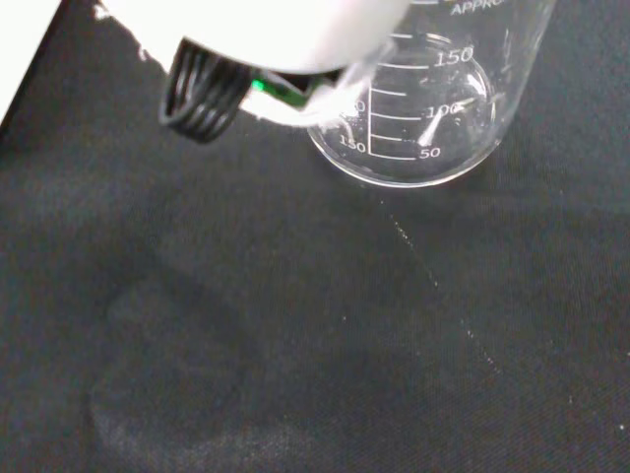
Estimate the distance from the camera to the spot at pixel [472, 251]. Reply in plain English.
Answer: It's roughly 6 inches from the lens.
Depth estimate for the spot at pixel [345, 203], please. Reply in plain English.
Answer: 7 inches.
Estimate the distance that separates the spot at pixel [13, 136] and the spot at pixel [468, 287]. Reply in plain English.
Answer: Looks like 5 inches.
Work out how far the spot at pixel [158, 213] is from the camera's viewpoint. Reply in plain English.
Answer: Roughly 7 inches.
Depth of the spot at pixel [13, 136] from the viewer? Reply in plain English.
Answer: I'd estimate 7 inches.
